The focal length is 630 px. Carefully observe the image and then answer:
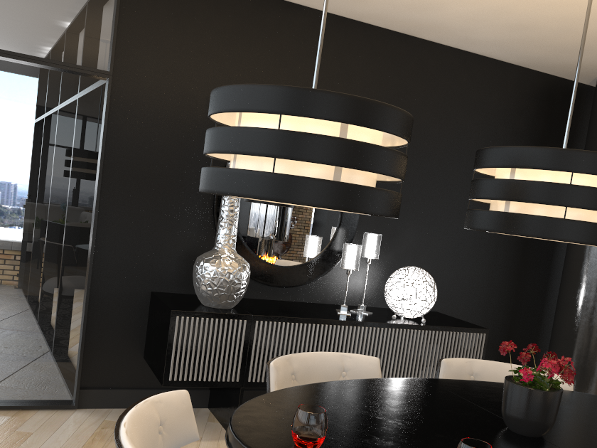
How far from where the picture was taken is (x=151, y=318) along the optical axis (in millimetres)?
3883

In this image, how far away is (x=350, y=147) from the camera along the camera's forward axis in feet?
4.74

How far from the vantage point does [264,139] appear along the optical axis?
4.74 feet

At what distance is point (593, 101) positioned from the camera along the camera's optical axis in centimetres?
504

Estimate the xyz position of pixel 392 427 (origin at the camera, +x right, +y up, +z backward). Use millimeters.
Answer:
(297, -640, -1946)

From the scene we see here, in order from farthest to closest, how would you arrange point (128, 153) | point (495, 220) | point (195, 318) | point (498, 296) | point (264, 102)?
point (498, 296), point (128, 153), point (195, 318), point (495, 220), point (264, 102)

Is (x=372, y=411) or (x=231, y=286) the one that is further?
(x=231, y=286)

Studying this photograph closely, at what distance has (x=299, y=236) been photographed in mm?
4339

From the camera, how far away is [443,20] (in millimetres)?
4198

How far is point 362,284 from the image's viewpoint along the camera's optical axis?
4.59m

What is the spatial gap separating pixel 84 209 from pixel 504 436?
2.74m

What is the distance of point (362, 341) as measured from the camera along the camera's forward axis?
3933 mm

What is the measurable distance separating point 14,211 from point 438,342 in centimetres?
277

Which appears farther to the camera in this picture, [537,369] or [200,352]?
[200,352]

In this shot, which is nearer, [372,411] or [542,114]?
[372,411]

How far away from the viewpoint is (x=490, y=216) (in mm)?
1939

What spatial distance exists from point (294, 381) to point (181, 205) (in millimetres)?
1795

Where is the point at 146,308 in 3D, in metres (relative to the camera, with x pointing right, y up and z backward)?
(-0.97, -0.54, -3.96)

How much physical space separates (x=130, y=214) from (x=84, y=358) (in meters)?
0.94

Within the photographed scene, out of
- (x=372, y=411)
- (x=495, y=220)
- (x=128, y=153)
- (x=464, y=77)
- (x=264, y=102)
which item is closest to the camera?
(x=264, y=102)

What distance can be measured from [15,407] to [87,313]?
2.26ft

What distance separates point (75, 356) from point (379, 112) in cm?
299

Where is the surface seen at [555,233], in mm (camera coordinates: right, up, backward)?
(732, -29, -1811)
